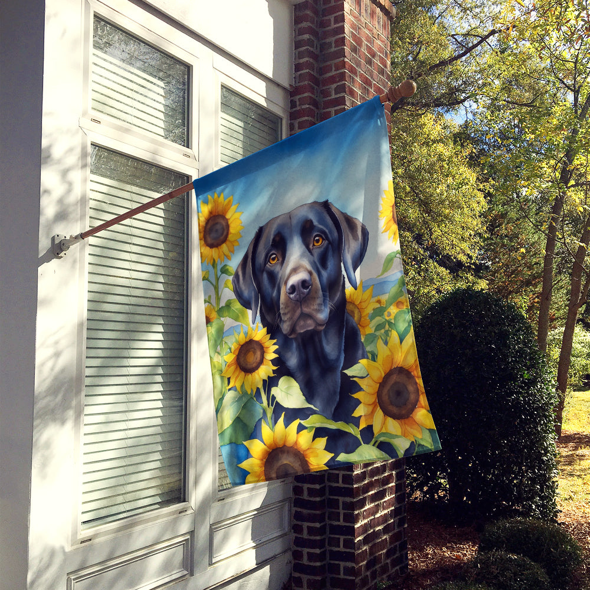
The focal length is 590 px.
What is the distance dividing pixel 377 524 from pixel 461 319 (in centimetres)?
238

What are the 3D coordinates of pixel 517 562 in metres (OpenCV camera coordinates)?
(1.53, 1.84, 4.04)

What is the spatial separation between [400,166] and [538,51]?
343 cm

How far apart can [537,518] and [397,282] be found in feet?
13.9

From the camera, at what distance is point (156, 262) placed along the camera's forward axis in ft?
11.3

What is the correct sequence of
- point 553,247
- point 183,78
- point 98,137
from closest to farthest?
point 98,137
point 183,78
point 553,247

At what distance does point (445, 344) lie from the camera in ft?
19.6

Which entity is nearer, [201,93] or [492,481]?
[201,93]

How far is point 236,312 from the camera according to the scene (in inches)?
102

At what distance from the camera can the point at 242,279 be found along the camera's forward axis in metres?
2.59

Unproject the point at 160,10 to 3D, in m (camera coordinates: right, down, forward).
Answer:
(-0.79, -1.68, 3.47)

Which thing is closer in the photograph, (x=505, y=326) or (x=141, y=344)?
(x=141, y=344)

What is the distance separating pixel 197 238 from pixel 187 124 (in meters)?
0.72

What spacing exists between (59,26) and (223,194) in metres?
1.21

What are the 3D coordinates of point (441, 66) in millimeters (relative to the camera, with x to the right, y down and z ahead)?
(3067, -4801, 12367)

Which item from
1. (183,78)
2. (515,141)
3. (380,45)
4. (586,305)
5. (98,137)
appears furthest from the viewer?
(586,305)

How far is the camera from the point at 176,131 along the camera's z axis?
3.63 meters

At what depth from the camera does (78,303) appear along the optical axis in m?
2.90

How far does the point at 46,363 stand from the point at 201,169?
1.62 metres

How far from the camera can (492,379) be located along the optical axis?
571cm

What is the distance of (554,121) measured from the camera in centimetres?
770

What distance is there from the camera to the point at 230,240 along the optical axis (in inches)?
103

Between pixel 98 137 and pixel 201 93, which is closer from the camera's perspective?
pixel 98 137
